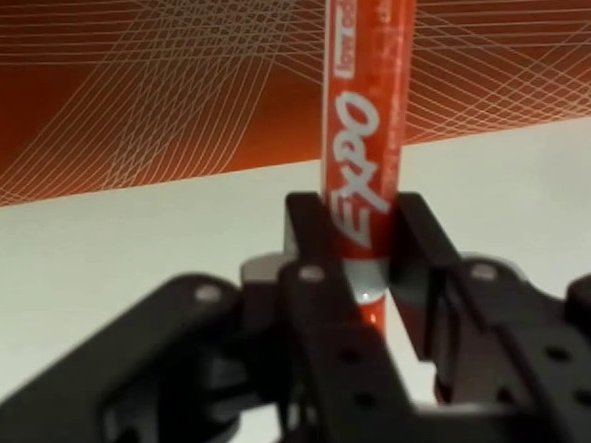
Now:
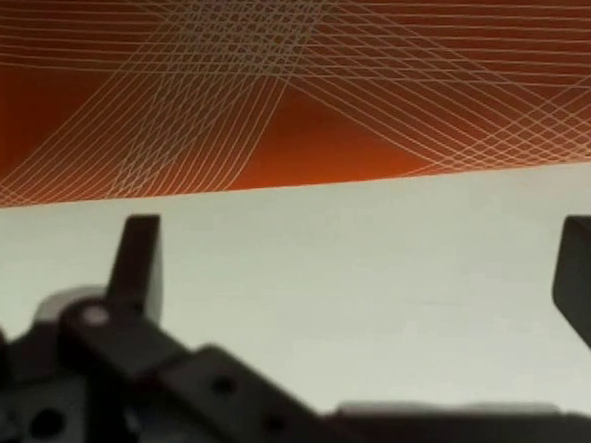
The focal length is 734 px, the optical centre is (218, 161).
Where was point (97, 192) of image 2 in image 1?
[92, 185]
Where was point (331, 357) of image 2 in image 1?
hidden
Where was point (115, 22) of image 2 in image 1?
[94, 13]
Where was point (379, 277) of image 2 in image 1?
hidden
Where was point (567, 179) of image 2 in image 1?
[561, 135]
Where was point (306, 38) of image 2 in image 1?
[288, 15]
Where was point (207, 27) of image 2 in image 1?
[187, 11]
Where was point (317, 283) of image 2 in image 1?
hidden
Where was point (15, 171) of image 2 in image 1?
[7, 171]
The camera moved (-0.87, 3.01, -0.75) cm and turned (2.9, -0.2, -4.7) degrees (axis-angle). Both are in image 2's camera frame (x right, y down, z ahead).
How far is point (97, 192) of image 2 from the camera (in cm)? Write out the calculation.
Same point in image 1: (92, 185)
Lens distortion: small
Corrected for the turn = (92, 185) rotated by (-2.9, 0.2, 4.7) degrees = (91, 212)
Parallax in y = 212 - 192 = 20 px
Pixels from centre = 212 - 161 = 51 px
Depth = (focal length * move down - pixels from centre * move ahead) / parallax = (734 * 3.01 - 51 * (-0.75)) / 20 = (2209.34 - (-38.25)) / 20 = 2247.59 / 20 = 112.4 cm
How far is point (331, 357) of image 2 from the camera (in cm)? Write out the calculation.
Same point in image 1: hidden, so can't triangulate
Depth by eye: about 116.4 cm
